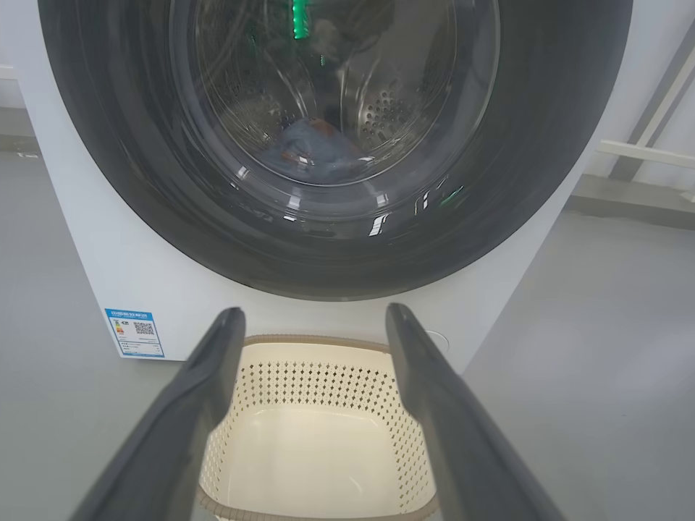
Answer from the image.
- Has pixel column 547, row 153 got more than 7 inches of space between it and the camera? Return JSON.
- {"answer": true}
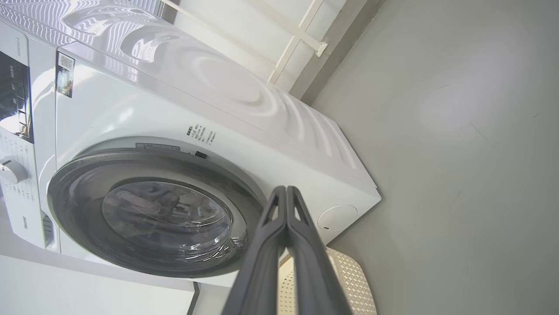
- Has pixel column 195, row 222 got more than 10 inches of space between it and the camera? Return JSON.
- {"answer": true}
